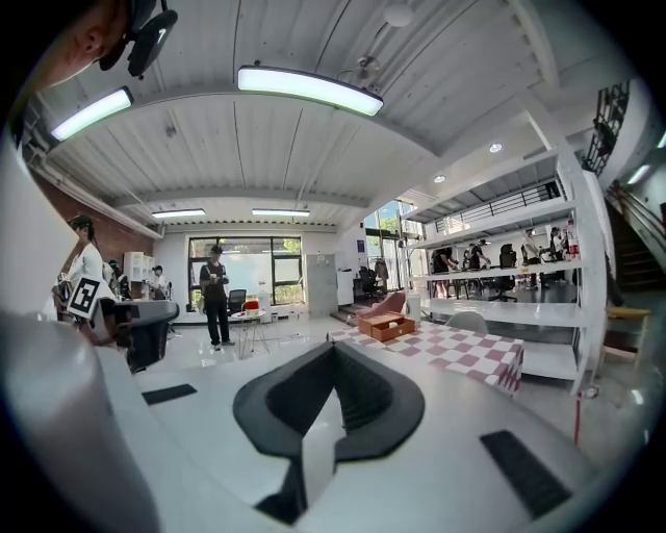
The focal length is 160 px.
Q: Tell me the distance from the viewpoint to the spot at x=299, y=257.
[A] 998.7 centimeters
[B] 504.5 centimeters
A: B
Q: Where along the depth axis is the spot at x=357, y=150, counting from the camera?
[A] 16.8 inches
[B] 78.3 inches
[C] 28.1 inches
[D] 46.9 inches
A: B
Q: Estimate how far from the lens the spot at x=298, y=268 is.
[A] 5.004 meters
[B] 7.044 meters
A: A
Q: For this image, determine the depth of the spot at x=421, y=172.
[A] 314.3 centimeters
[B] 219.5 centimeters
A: B
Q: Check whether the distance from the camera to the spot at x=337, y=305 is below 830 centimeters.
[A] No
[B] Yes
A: B
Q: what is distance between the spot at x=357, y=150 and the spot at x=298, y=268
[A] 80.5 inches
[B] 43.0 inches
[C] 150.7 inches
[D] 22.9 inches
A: C
